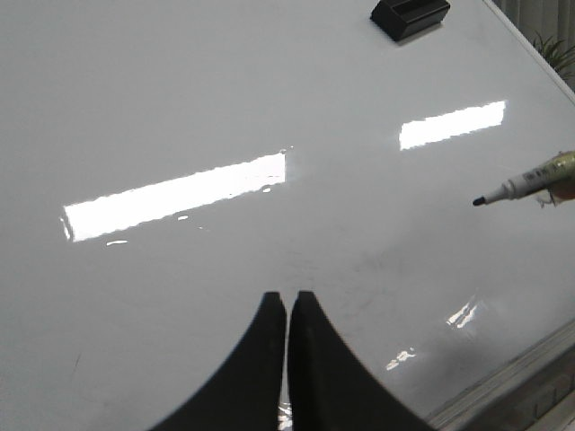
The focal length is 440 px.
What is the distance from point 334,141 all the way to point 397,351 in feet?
0.65

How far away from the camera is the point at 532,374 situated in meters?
0.37

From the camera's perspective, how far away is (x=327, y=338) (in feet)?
0.29

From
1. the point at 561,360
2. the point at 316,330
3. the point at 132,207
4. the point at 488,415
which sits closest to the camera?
the point at 316,330

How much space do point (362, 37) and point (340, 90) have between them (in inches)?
4.04

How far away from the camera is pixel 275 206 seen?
1.211 feet

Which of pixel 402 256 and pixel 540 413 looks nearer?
pixel 402 256

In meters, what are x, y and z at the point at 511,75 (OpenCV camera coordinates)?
(0.299, -0.163, 0.598)

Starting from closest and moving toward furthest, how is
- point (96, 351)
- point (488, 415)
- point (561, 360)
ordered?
point (96, 351)
point (488, 415)
point (561, 360)

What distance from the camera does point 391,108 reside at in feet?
1.59

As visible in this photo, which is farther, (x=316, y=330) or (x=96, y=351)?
(x=96, y=351)

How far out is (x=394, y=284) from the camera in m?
0.37

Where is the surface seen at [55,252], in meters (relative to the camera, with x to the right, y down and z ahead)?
(-0.153, 0.036, 0.295)

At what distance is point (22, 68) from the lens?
35.3 centimetres

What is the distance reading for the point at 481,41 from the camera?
2.023 feet

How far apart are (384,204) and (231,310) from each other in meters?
0.18

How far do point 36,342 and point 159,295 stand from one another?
7.5 cm

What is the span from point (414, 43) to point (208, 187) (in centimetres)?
35.5

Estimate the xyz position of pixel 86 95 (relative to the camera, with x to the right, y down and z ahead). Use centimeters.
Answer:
(-16.2, -8.2, 36.0)

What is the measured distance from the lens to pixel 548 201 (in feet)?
1.00

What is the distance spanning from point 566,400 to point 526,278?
8.54 inches

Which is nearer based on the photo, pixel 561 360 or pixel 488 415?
pixel 488 415

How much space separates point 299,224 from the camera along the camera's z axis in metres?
0.37
